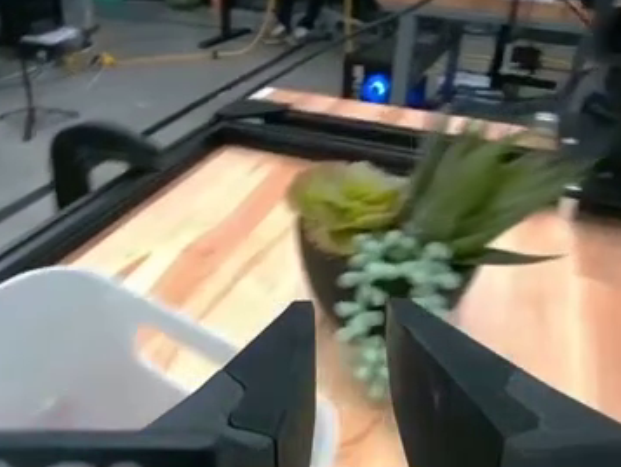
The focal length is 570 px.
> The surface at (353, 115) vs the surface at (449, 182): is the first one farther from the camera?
yes
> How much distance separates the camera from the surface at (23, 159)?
258.0 cm
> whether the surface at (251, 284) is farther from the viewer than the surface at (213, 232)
no
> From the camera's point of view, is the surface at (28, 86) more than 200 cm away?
yes
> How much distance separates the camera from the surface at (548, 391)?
6.9 cm
